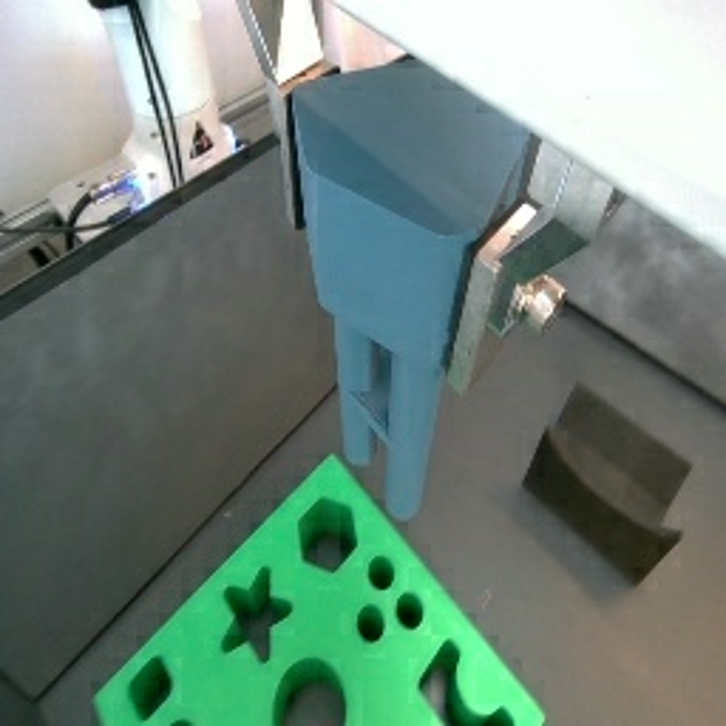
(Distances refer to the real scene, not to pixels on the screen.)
**Question:** How much distance lies between the point at (148, 628) and the point at (415, 449), point to point? Tell me briefly.
**Answer:** My estimate is 32.6 centimeters.

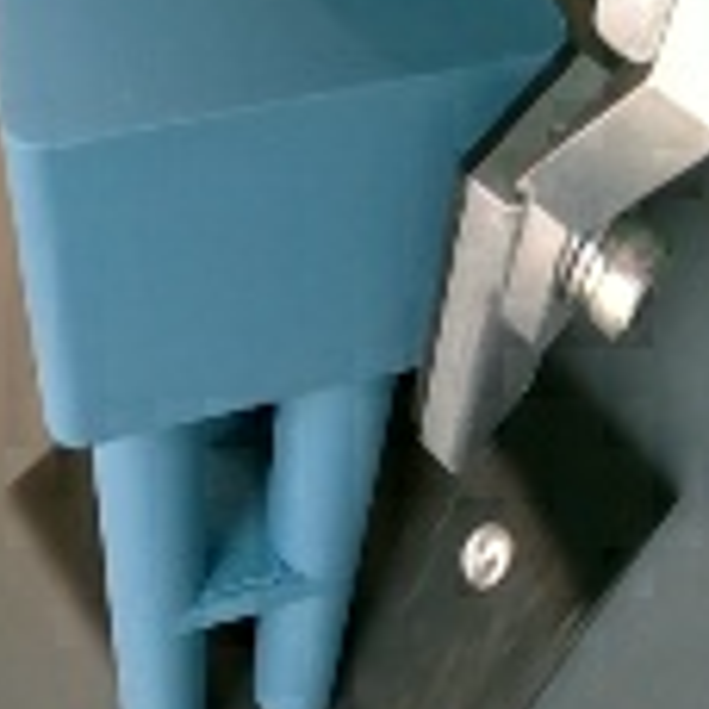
**Question:** How much distance lies between the point at (475, 587) and the point at (121, 183), point to point? Tell me briefly.
**Answer:** My estimate is 13.2 centimeters.

